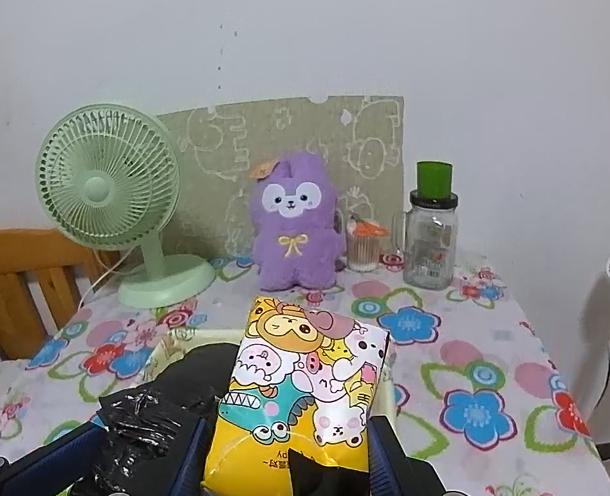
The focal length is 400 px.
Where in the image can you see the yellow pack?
(298, 394)

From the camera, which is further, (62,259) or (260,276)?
(62,259)

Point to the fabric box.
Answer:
[173,345]

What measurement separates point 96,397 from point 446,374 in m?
0.407

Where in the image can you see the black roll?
(147, 426)

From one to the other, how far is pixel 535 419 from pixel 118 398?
381mm

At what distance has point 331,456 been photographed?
0.098 meters

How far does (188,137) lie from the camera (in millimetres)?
674

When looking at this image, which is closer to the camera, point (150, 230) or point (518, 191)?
point (150, 230)

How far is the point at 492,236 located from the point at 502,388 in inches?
15.34

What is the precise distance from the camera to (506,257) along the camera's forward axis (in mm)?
705

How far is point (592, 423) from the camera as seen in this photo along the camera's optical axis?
86.8cm

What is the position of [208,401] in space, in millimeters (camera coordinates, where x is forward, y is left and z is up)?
(138, 37, -57)

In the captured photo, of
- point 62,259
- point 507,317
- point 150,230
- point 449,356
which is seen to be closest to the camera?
point 449,356

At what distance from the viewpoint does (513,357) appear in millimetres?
419

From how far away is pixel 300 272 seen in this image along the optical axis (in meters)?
0.594

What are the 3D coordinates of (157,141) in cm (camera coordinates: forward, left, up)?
(48.2, 18.7, 14.5)

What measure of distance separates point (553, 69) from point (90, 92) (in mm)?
844

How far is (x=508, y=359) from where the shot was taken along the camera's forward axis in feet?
1.368

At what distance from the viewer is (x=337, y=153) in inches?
26.30
